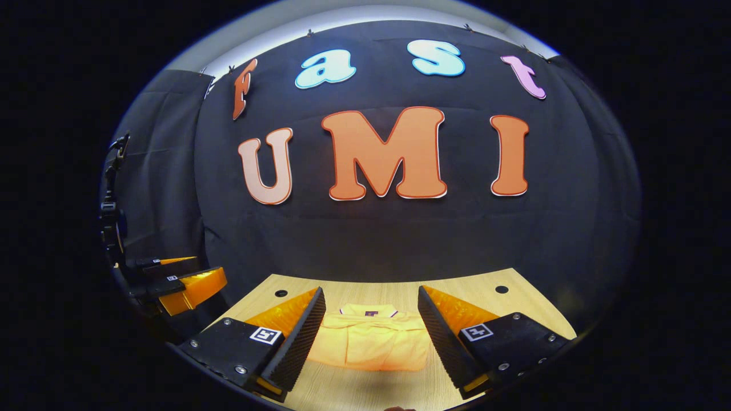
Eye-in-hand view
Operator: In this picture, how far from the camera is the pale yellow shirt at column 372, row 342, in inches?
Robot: approx. 14.1 inches
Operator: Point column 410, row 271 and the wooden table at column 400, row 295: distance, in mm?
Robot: approx. 112 millimeters
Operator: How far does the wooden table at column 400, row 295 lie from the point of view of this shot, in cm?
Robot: approx. 57.2 centimeters
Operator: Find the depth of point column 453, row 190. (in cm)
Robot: approx. 51.5 centimeters
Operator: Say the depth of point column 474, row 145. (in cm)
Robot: approx. 46.2 centimeters
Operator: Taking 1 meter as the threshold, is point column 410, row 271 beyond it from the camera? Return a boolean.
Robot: false
